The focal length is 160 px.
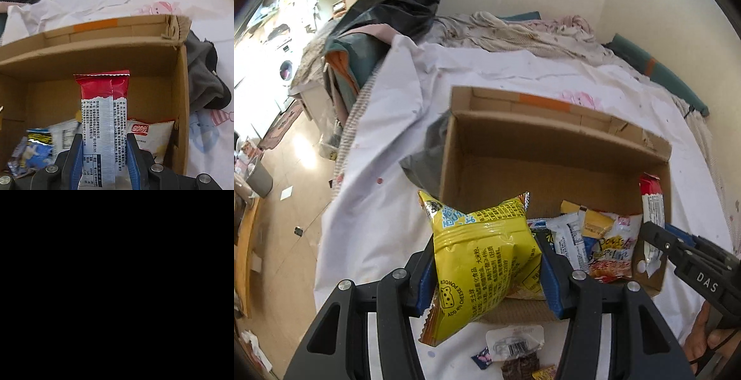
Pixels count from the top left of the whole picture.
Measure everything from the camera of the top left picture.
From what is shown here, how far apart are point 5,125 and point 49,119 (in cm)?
8.5

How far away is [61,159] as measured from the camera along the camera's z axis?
0.086 metres

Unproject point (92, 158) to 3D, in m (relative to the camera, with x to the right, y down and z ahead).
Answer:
(-0.017, 0.044, 0.105)

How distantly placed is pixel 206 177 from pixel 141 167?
3.7cm

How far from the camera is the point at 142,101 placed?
23.5 centimetres

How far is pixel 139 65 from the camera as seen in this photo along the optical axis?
7.71 inches

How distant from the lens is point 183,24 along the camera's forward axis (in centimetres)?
14.2

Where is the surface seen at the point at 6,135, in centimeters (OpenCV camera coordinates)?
(-19.7, 7.4, 23.2)

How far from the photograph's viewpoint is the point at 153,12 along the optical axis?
41.1cm

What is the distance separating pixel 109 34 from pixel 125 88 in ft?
0.750

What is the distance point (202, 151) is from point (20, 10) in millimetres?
652

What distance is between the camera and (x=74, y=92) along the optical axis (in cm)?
26.3

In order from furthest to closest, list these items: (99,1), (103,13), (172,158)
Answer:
(99,1) → (103,13) → (172,158)

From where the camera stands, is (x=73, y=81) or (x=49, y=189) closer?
(x=49, y=189)

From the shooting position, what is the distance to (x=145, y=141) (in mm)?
180

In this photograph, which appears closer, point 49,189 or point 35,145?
point 49,189

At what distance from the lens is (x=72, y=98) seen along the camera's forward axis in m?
0.261

